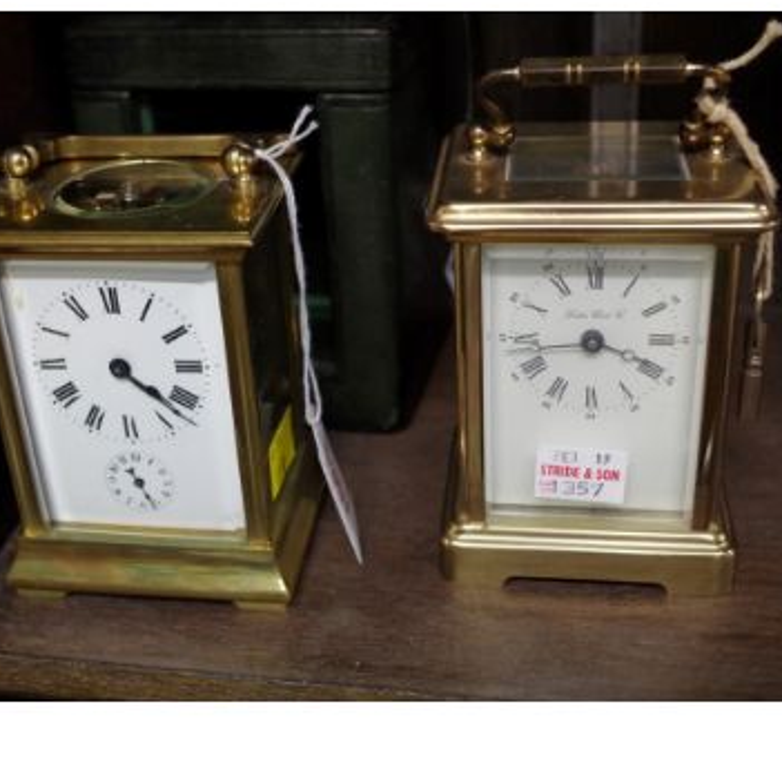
Camera distance of point column 771, row 67? (in inches) Leave out the unit.
24.5
For this image, determine the depth of point column 642, row 551. (in inches) Leave out the unit.
20.3
Distance of point column 128, row 582 from the lens? (in inches) Leave out the unit.
20.8
What's the z-distance of the clock's brass top plate seen at column 121, row 199 from the camera? (in inches) Leave out the unit.
19.8
Checking: how far is the white enamel dial seen at column 595, row 366 from my camera right now? (in inches) Leave out the unit.
19.7
